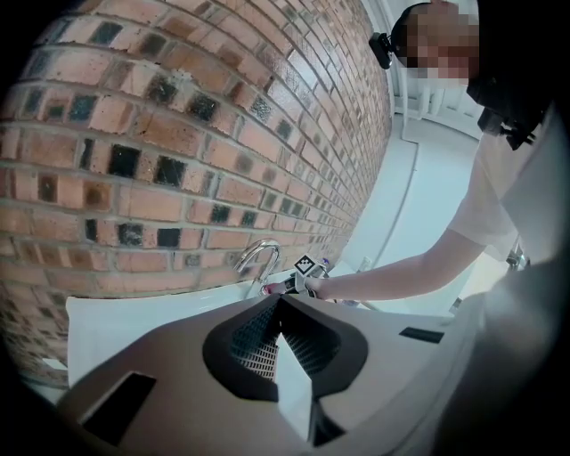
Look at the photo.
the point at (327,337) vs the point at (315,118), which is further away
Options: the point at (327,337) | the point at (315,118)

the point at (315,118)

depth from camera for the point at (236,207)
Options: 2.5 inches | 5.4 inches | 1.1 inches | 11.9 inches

11.9 inches

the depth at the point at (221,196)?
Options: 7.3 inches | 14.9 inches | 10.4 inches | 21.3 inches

10.4 inches

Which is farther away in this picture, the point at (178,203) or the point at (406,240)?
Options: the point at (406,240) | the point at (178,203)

the point at (406,240)

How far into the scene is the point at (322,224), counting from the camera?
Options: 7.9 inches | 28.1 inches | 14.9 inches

28.1 inches

